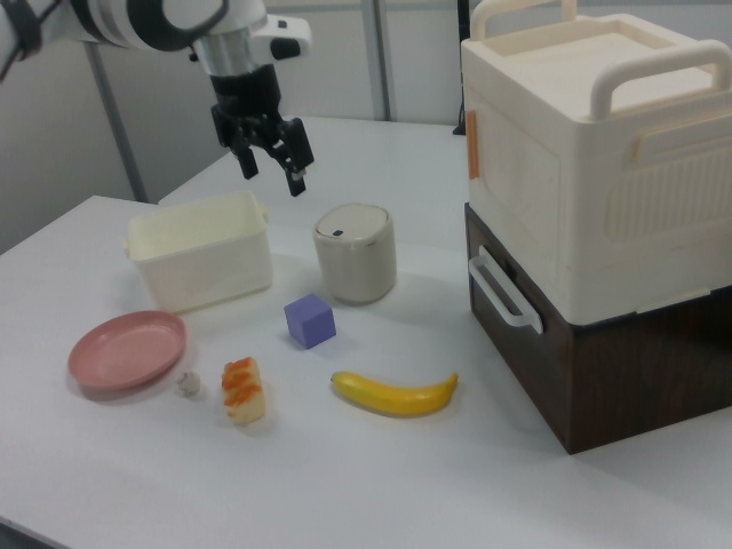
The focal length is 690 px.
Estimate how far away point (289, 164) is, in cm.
84.4
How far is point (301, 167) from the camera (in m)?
0.831
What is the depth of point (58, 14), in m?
0.698
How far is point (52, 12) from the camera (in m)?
0.692
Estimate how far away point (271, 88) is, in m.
0.808
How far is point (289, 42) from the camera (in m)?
0.764
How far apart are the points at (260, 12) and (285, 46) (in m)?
0.044
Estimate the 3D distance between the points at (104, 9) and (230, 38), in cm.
13.2
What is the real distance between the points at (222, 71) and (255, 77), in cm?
3.8
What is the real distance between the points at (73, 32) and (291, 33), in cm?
22.5
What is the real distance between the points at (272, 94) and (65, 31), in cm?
22.6
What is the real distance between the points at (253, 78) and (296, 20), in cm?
8.6
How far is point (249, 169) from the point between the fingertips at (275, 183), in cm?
4.5
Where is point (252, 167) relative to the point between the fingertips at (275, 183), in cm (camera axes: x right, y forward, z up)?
-3.3, 1.9, 2.4
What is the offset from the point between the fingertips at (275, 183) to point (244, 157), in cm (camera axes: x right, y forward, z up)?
-4.1, 0.3, 3.5
